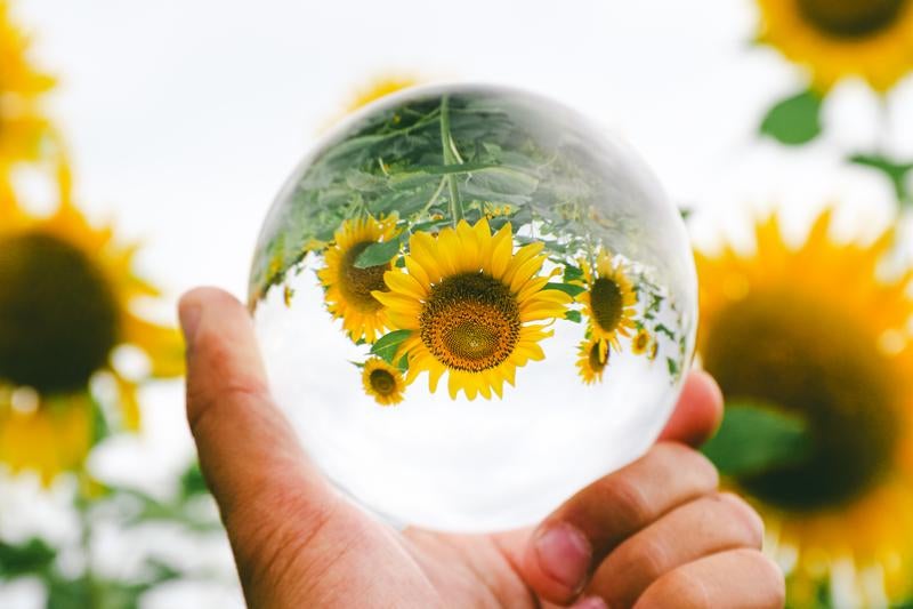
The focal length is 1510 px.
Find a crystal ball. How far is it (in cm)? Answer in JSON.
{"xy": [473, 304], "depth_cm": 26.4}
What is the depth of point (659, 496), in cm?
35.6
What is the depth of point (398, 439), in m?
0.271
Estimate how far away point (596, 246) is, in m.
0.269
